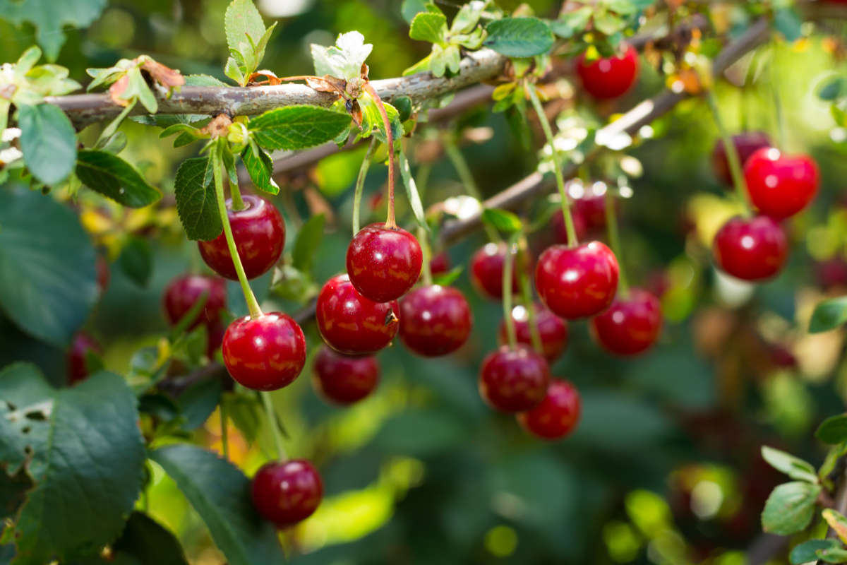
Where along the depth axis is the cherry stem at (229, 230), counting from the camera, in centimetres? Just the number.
25.5

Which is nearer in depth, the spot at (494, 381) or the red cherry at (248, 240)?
red cherry at (248, 240)

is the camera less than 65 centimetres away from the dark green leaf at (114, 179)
yes

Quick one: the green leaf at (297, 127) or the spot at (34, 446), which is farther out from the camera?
spot at (34, 446)

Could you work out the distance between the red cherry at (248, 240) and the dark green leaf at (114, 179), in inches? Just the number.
1.3

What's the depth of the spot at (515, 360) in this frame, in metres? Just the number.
0.355

